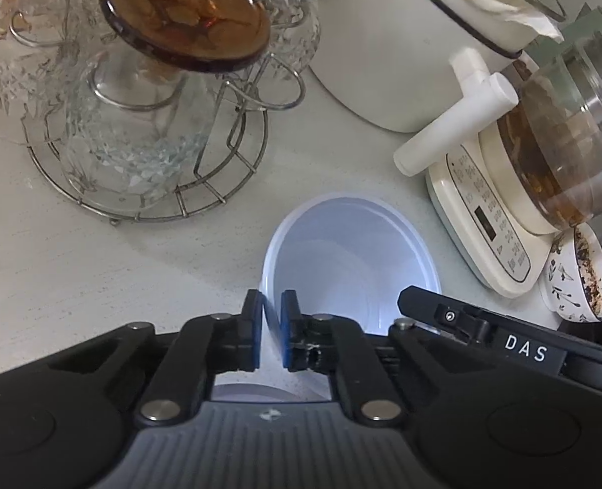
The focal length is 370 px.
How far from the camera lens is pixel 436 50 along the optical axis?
0.750 ft

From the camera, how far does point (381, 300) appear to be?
231mm

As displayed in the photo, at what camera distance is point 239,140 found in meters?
0.243

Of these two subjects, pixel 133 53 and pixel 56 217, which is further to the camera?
pixel 56 217

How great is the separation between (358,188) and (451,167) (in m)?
0.087

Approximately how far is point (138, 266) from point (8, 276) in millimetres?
78

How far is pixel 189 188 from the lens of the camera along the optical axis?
22.3 cm

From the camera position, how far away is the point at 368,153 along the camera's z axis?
0.309m

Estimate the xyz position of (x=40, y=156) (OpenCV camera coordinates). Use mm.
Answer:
(-157, -50, 183)

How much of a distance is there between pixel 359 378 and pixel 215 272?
0.157 meters

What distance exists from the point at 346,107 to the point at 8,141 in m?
0.270

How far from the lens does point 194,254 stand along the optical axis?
215mm

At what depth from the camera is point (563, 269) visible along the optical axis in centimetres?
33.6

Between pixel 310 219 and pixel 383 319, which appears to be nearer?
pixel 310 219

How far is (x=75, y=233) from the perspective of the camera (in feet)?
0.605

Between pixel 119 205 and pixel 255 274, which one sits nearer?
pixel 119 205

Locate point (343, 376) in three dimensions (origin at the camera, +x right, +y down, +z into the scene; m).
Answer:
(0.009, 0.028, 0.076)

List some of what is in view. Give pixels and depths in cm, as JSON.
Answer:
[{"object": "white pot", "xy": [413, 22], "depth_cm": 21.9}, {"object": "pale counter", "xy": [22, 288], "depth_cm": 16.1}, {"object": "white bowl", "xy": [352, 258], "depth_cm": 22.5}, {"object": "amber lid", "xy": [182, 12], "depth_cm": 9.5}, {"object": "small patterned bowl", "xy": [577, 272], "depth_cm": 31.7}]
